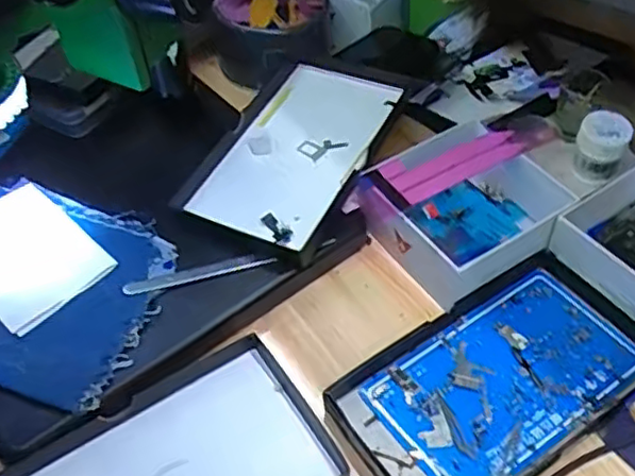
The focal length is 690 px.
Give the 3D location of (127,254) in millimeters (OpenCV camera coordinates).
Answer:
(-121, 10, 439)

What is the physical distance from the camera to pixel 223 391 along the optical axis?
397mm

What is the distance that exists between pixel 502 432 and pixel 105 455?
213 mm

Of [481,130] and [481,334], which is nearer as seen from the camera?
[481,334]

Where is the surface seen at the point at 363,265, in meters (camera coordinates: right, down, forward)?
(0.031, 0.018, 0.460)

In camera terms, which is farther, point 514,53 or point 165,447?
point 514,53

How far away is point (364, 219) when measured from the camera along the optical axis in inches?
18.35

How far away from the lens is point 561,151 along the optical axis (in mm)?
522

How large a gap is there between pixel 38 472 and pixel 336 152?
10.71 inches

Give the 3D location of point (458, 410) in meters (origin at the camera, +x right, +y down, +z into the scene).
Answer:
(0.078, 0.095, 0.375)

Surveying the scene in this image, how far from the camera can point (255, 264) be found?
1.418ft

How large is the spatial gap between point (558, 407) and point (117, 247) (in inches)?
11.19

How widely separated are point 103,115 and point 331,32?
0.654ft

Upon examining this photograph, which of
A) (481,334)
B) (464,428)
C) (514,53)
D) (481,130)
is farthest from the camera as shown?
(514,53)

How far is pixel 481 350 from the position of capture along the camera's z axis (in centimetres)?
40.1

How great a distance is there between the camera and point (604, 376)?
386mm

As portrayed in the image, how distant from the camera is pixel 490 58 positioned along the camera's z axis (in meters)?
0.596

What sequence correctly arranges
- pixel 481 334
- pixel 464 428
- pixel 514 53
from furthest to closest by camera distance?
pixel 514 53, pixel 481 334, pixel 464 428

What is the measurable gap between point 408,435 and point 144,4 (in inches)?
11.57

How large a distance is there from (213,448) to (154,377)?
0.172ft

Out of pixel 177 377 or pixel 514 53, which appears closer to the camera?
pixel 177 377

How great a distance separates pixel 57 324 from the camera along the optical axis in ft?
1.353

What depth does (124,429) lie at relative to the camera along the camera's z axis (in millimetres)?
381
